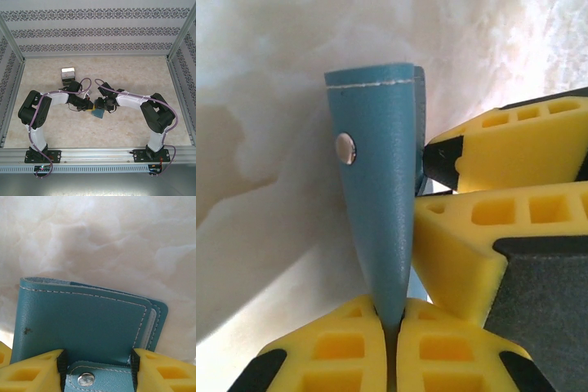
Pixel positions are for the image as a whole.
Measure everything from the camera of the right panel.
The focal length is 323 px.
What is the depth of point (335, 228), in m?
0.115
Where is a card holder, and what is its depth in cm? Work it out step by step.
Location: (381, 188)
Edge pixels: (373, 66), (407, 289)
Size in pixels = √((407 − 373)² + (289 − 66)²) = 226 px
Physical size ≈ 5.1 cm
Depth = focal length × physical size ÷ size in pixels = 323 × 5.1 ÷ 226 = 7.3 cm
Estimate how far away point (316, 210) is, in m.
0.106
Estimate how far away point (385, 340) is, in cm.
6.7
